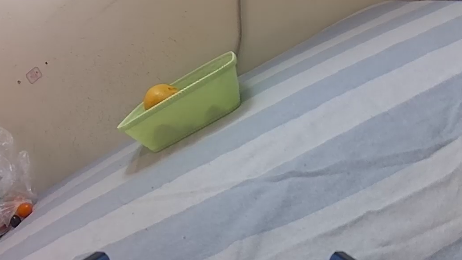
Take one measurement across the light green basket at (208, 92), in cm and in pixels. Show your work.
Real size ≈ 14.9 cm
Edges: (132, 137), (236, 77)
Size in the image = √((236 − 132)² + (137 − 77)²) = 120 px
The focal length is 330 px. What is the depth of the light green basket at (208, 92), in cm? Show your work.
Depth = focal length × real size ÷ size in the image = 330 × 14.9 ÷ 120 = 41.0 cm
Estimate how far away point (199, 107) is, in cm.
38.8
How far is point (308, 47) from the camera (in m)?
0.481
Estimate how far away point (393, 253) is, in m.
0.136
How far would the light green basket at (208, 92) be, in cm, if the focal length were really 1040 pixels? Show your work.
Depth = focal length × real size ÷ size in the image = 1040 × 14.9 ÷ 120 = 129.1 cm
